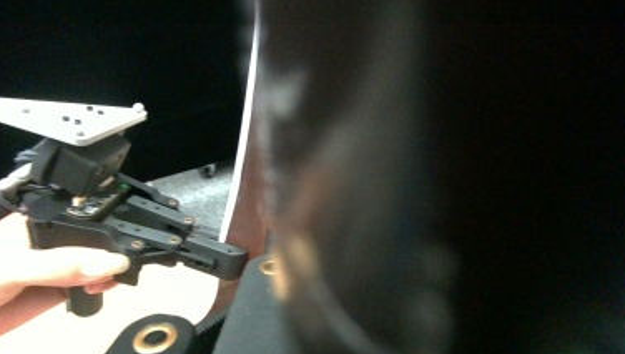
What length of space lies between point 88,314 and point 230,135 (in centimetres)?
123.2

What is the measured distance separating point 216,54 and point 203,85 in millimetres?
120

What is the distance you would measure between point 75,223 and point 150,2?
1036mm

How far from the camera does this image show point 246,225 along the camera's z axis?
23.9 centimetres

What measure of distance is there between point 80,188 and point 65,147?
1.06 inches

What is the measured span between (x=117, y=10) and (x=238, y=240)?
103.8 cm

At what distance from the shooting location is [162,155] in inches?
52.62

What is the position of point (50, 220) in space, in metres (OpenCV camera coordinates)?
(-0.156, 0.026, 0.205)

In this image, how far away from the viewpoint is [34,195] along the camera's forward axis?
221 mm

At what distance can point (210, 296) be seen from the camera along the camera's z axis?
37.6 cm

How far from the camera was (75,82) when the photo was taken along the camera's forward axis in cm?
103.6

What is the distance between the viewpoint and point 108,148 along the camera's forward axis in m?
0.23

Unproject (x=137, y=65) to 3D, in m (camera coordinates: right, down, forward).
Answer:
(-0.549, -0.348, 1.106)

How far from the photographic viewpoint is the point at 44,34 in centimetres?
93.3

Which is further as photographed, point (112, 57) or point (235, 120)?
point (235, 120)

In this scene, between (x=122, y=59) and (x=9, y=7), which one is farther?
(x=122, y=59)

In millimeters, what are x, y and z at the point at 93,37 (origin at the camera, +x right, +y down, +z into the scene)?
(-621, -397, 999)

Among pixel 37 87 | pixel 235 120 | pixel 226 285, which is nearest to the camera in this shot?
pixel 226 285

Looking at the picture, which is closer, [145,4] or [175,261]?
[175,261]

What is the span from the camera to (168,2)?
1060mm

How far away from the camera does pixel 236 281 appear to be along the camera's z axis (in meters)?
0.24

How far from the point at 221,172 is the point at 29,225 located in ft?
4.78

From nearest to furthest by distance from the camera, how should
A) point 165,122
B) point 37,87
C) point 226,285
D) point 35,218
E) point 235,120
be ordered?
1. point 35,218
2. point 226,285
3. point 37,87
4. point 165,122
5. point 235,120
